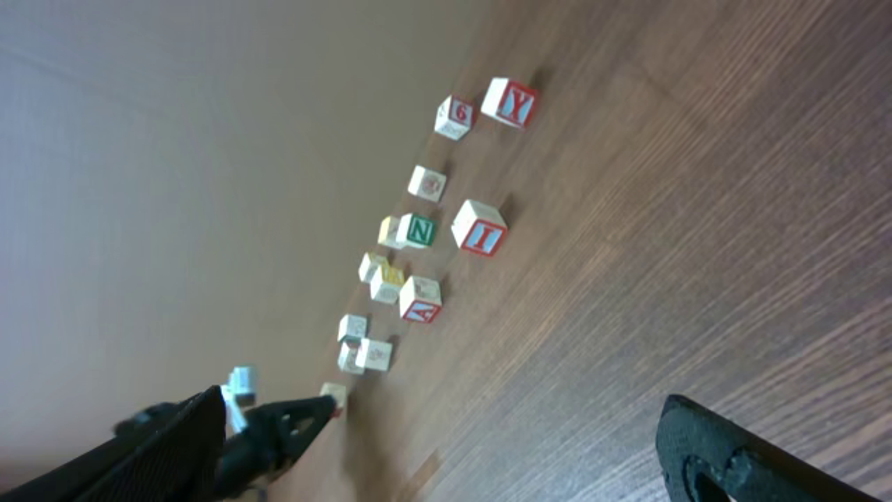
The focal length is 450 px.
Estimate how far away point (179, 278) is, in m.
0.65
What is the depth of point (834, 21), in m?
0.17
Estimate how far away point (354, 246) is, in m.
0.67
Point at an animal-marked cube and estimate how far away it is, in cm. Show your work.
Location: (478, 225)
Endpoints: (455, 220), (504, 236)
Apparent span = sqrt((504 - 455)^2 + (236 - 220)^2) = 52 px
True span ≈ 4.0 cm
Distance from the camera = focal length * true span / apparent span = 450 * 4.0 / 52 = 34.6 cm
